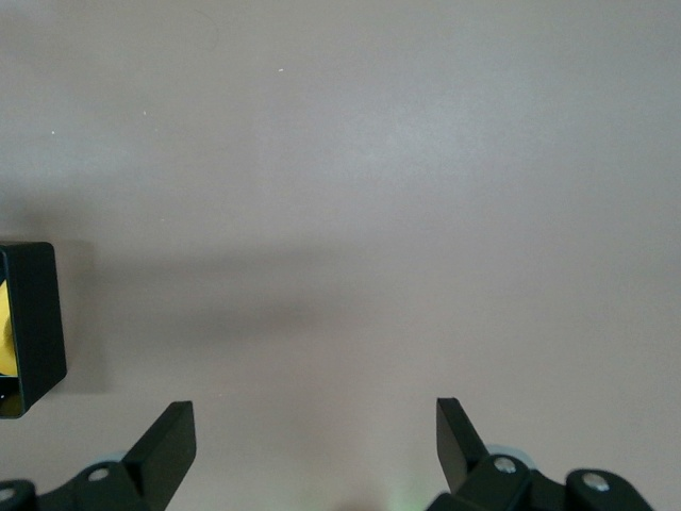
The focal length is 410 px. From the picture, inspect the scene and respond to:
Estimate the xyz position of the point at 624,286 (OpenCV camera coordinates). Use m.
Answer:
(0.423, 0.045, 0.615)

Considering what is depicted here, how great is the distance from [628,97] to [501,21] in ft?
0.680

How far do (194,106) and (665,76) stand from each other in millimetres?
660

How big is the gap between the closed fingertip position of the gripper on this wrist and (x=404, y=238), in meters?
0.467

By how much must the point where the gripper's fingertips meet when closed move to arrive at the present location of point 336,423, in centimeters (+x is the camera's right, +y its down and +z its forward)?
(0.0, 20.8, 49.9)

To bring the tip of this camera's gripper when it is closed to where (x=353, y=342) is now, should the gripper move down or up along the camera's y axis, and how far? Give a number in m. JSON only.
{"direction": "down", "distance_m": 0.072}

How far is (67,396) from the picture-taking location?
0.667 metres

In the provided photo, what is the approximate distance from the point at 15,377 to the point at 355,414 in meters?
0.511

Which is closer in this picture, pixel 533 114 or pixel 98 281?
pixel 533 114

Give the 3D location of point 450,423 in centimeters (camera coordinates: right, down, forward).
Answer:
(3.4, 5.2, 12.9)

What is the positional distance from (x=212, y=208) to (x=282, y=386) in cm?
29.9

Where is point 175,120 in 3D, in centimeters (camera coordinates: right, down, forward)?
(-24.3, -19.7, 59.1)

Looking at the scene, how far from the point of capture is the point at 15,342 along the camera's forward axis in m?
0.544

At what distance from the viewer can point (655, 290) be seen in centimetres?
61.4

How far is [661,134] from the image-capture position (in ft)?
1.892

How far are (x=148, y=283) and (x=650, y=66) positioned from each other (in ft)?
2.586

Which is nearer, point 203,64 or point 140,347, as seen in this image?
point 203,64

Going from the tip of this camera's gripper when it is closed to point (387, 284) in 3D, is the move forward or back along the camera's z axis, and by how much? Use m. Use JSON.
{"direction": "forward", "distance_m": 0.460}

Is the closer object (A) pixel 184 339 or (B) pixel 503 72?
(B) pixel 503 72

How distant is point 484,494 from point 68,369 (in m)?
0.748

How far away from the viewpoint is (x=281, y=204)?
0.607 m

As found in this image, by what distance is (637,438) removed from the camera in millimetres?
654

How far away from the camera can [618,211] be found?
1.957ft

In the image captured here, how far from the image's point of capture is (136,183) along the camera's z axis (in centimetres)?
60.8

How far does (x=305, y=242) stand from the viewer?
616mm
